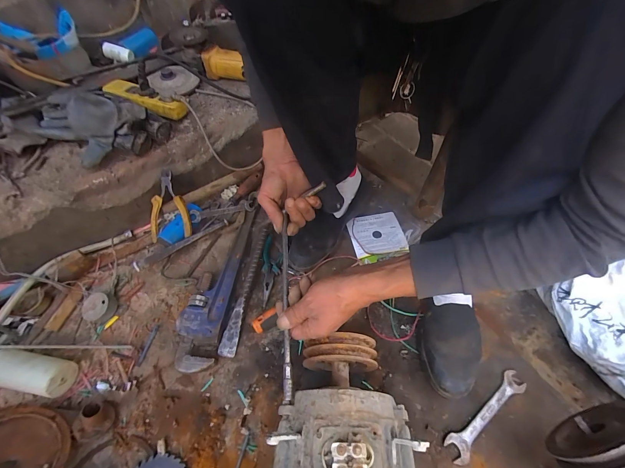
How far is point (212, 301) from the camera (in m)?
0.55
